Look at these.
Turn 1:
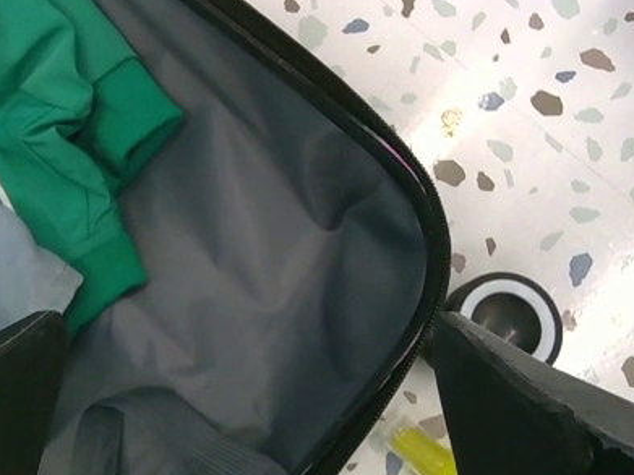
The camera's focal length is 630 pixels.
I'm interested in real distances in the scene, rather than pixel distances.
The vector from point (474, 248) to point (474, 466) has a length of 247 millimeters.
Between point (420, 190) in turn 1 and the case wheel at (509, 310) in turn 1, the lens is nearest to point (420, 190) in turn 1.
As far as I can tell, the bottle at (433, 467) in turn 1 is 319 millimeters from the camera.
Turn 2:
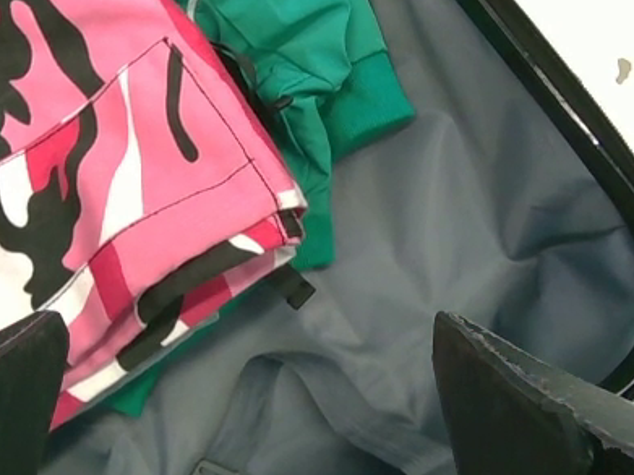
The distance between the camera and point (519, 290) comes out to 343 millimeters.
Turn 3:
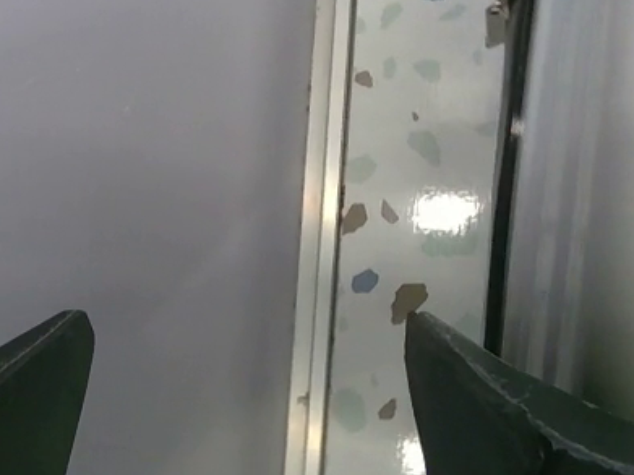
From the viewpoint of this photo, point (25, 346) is 114 millimeters away.
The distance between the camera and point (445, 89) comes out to 333 millimeters.
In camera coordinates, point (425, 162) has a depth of 336 millimeters.
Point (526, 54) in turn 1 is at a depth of 377 millimeters.
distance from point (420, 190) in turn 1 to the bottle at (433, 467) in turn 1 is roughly 152 millimeters
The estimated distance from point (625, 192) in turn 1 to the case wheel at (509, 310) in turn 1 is 115 millimeters.
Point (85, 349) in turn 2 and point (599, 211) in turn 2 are 236 millimeters apart.
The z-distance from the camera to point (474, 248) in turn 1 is 359 millimeters.
